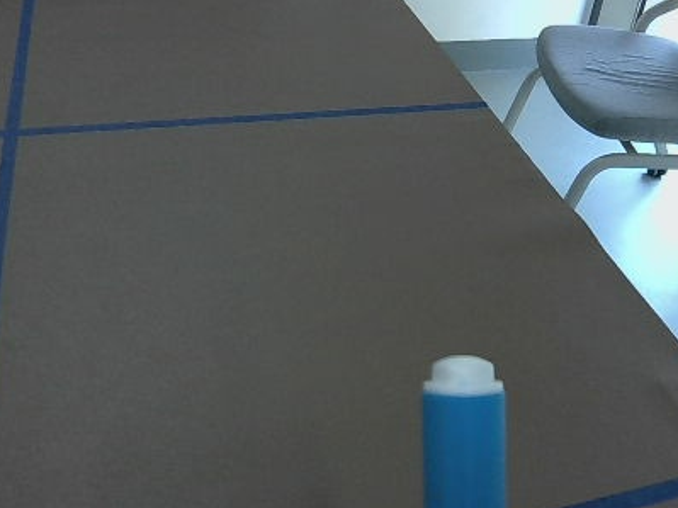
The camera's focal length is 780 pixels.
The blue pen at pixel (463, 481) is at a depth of 15.6 centimetres.
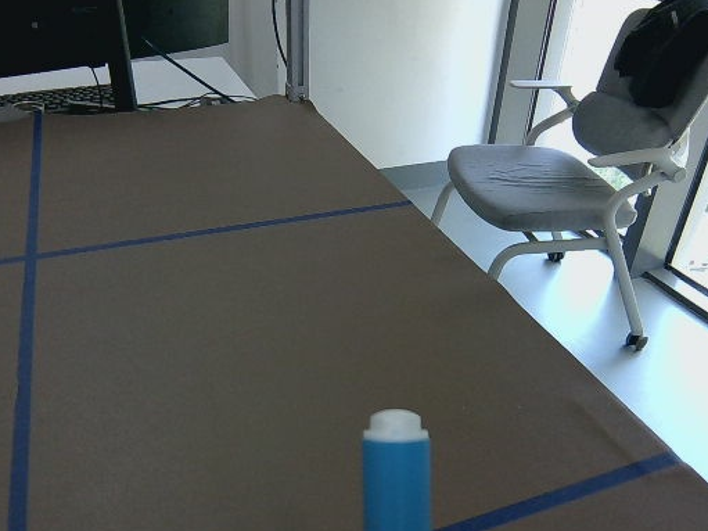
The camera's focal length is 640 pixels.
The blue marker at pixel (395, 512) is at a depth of 15.2 centimetres.
